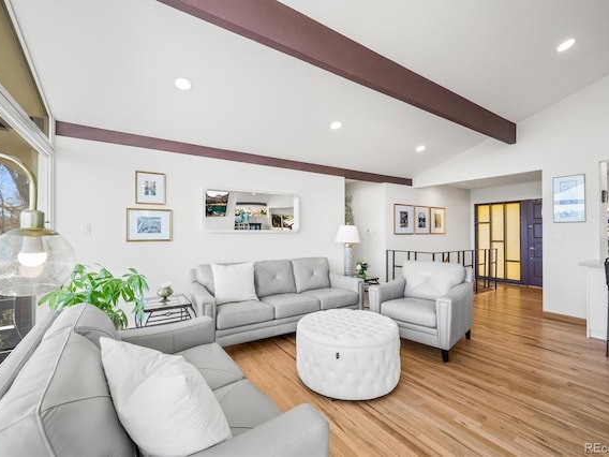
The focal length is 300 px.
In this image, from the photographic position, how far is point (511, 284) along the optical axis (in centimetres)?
637

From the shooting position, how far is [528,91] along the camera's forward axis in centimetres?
363

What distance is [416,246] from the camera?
6.11 meters

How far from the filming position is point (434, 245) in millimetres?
6438

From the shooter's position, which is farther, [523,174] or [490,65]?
[523,174]

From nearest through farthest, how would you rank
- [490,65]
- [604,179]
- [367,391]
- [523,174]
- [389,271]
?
[367,391] < [490,65] < [604,179] < [523,174] < [389,271]

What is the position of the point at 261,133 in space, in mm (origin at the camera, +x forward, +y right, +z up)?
(3752, -542, 1200)

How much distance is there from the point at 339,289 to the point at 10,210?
131 inches

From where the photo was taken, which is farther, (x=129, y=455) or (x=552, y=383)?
(x=552, y=383)

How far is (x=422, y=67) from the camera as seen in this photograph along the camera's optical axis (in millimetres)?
2806

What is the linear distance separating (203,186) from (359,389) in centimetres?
297

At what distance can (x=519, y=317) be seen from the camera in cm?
412

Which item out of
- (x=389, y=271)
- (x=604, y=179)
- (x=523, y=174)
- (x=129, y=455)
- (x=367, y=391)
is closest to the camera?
(x=129, y=455)

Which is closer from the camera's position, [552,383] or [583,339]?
[552,383]

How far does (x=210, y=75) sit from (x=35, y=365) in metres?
2.53

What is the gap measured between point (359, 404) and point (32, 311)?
2905mm

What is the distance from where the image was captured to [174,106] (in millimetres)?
3089

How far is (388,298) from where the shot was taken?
339cm

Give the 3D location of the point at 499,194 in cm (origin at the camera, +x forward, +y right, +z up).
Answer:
(656, 440, 76)

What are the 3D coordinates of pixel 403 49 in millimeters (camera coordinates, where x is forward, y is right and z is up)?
(2545, 865, 1549)

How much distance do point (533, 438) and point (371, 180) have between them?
431 centimetres

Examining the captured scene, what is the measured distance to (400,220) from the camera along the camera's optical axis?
19.2 ft

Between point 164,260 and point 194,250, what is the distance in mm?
362
